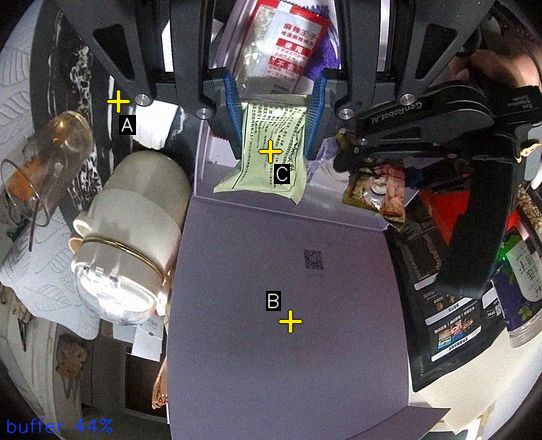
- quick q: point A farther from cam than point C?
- Yes.
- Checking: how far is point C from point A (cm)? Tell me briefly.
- roughly 17.2 cm
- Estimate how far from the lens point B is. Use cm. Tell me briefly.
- Approximately 13.5 cm.
